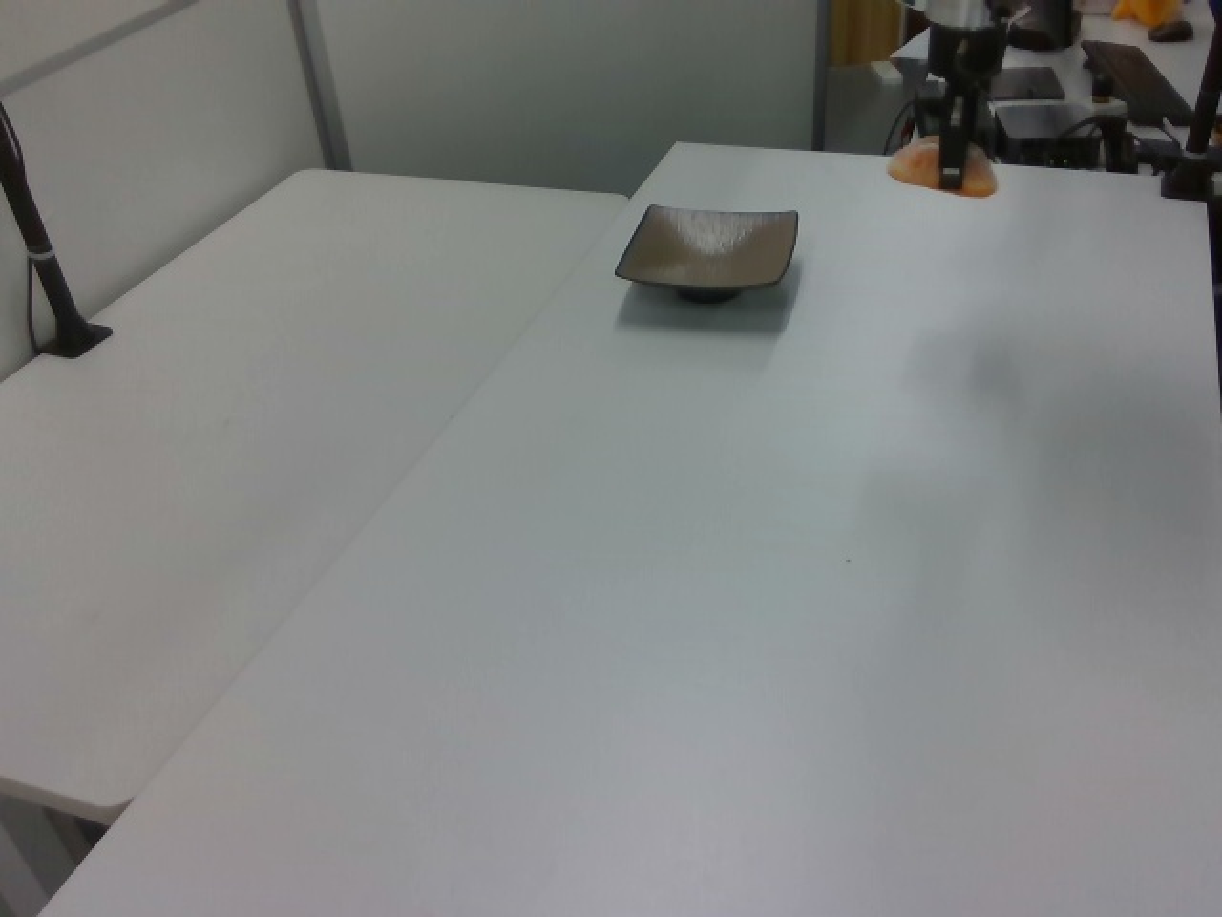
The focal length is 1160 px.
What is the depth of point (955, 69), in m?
1.167
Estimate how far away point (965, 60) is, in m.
1.159
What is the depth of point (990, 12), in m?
1.124
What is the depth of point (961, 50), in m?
1.155
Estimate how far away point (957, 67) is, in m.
1.166
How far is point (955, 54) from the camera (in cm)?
115.9
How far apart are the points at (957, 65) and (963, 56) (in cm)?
1.1
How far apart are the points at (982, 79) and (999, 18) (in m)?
0.061
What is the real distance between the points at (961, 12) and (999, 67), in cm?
8.1
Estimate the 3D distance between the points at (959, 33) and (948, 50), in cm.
2.4
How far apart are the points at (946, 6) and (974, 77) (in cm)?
7.7
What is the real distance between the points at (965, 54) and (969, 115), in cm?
6.7
